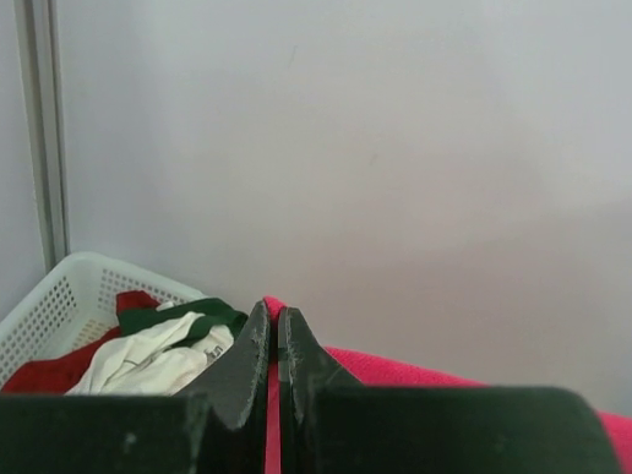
**When you look at this photo, can you tell me which of the two, point <212, 279> or point <159, 105>, is positioned farther away from the camera that took it?**
point <212, 279>

**When you look at this photo, can you tell me which of the two, point <145, 375> or point <437, 343>, is positioned farther away from the camera that took it?**
point <437, 343>

**When you look at this photo, can you tell me which of the two, point <459, 372> or point <131, 202>, is positioned farther away from the camera that took it?**
point <459, 372>

**Tell me the distance from the viewpoint to point <180, 366>. (Unit: inches) Just the number.**
21.7

**How far is point <159, 105> away from point <180, 366>? (Unit: inches) Just the number.**
12.0

**Point <145, 375> and point <437, 343>: distance? (Unit: inches) Just the number.**
18.0

